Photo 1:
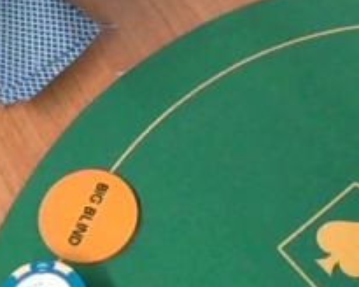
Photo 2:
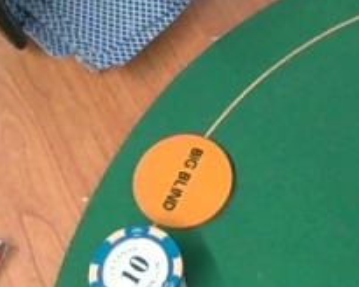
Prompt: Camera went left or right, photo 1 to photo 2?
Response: left

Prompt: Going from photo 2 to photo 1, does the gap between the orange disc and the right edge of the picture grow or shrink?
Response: grow

